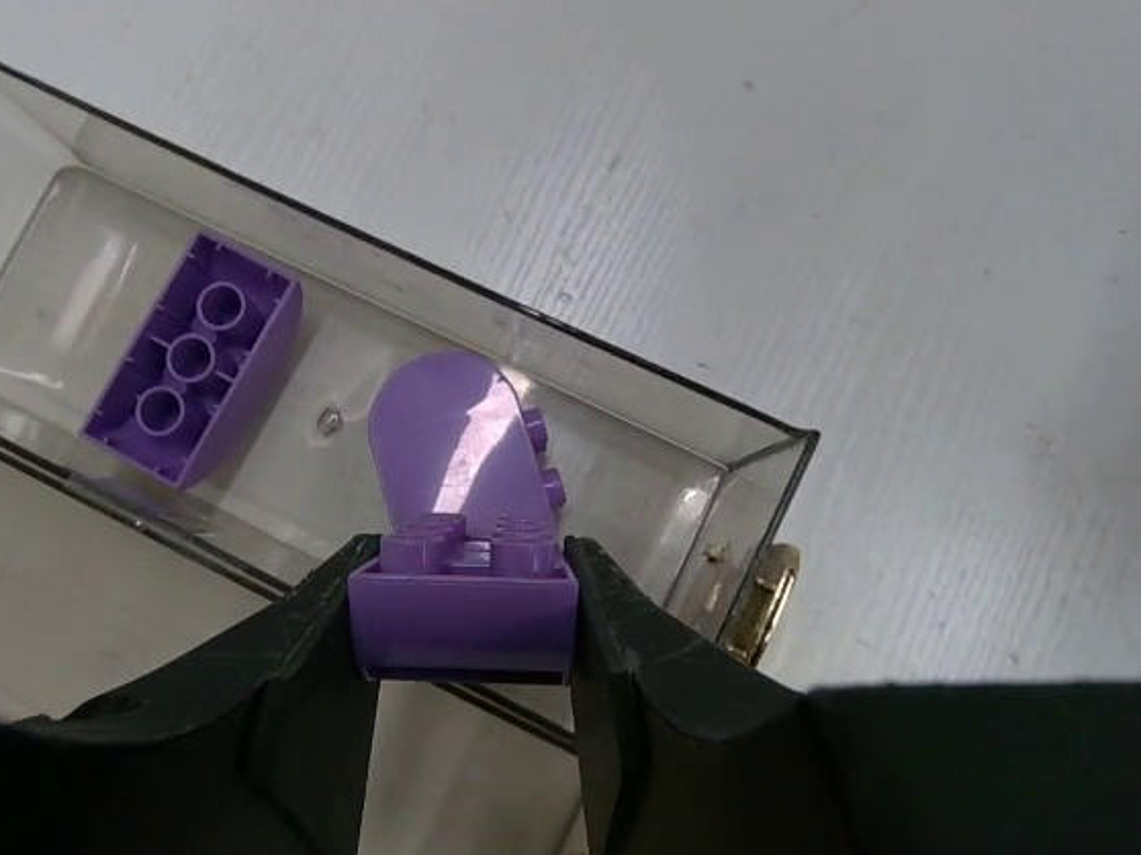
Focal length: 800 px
> Does nudging the purple studded block located at [452, 442] toward the right edge of the picture mean closing in on the purple lego located at [191, 387] sideways?
no
> From the camera's viewpoint, on which side of the purple studded block located at [452, 442] is the purple lego located at [191, 387] not located: left or right?
right
